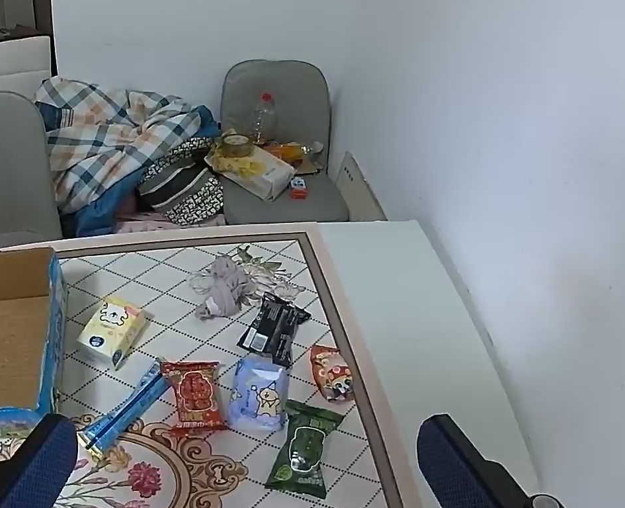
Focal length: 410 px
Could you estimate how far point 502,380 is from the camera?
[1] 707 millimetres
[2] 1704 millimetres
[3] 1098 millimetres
[1]
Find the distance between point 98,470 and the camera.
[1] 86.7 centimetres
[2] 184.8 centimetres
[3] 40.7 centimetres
[3]
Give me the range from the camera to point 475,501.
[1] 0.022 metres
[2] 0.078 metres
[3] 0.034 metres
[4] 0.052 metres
[2]
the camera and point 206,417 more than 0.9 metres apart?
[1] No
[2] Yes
[1]
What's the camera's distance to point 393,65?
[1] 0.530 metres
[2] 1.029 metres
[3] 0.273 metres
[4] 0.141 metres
[2]
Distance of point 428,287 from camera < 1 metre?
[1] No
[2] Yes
[2]
